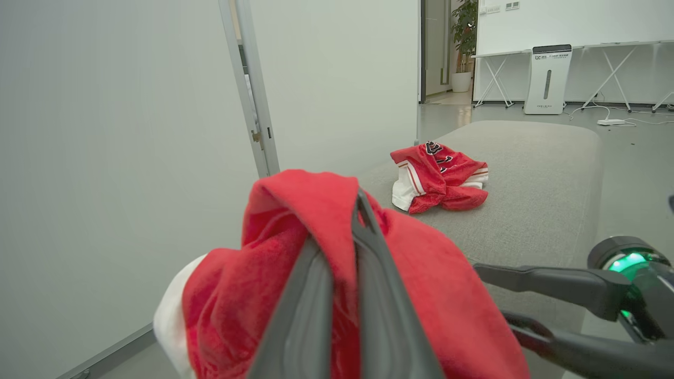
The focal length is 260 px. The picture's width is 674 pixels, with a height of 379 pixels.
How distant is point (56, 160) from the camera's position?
0.476 m

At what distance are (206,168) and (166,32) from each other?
332 mm

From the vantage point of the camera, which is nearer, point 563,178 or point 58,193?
point 58,193

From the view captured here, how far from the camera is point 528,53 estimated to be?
2.804 meters

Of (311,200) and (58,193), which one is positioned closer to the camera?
(311,200)

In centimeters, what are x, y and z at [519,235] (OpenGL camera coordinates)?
(30.3, -9.0, -42.2)

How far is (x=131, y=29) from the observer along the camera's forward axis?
1.717 ft

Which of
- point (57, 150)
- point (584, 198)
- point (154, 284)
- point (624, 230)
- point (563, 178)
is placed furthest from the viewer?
point (624, 230)

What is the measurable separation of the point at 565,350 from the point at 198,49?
794 millimetres

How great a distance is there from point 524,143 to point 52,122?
46.55 inches

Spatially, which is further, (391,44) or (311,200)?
(391,44)

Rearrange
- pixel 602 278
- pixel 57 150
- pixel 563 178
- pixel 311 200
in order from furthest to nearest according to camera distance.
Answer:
pixel 563 178
pixel 57 150
pixel 602 278
pixel 311 200

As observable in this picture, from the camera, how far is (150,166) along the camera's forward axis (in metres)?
0.598

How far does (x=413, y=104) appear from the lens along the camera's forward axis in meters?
1.350

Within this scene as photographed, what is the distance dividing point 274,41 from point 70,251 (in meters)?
0.720

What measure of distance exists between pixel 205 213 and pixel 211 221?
0.104 feet

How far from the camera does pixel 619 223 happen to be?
0.920m

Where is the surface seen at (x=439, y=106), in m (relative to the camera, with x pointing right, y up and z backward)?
(1.472, 1.095, -3.696)

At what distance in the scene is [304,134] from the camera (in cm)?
90.1

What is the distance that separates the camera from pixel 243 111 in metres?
0.742

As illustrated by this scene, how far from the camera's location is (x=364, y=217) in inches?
3.58

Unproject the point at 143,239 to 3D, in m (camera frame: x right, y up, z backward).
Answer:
(-0.473, -0.140, -0.613)

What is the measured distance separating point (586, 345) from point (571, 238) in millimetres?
431
